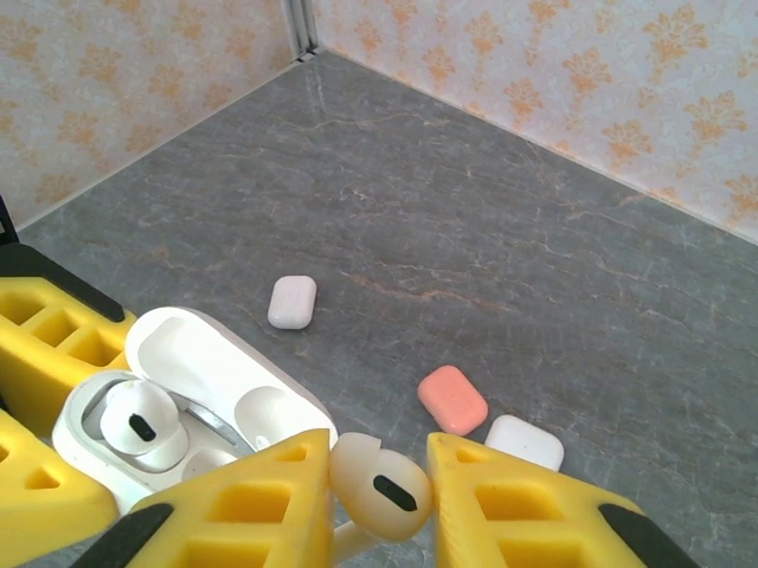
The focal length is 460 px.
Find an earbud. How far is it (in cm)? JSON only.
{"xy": [140, 425], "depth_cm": 10.0}
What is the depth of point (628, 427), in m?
0.392
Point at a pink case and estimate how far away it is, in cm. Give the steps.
Pixel: (451, 399)
Endpoints: (431, 374), (474, 428)
Apparent size = √((474 − 431)² + (428 − 374)²) = 69 px
True size ≈ 5.7 cm
Depth = focal length × true size / apparent size = 460 × 5.7 / 69 = 38.0 cm
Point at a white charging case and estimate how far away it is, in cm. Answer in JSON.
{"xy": [180, 349], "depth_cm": 11.4}
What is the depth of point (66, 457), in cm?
10.3
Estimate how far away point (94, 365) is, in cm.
12.9
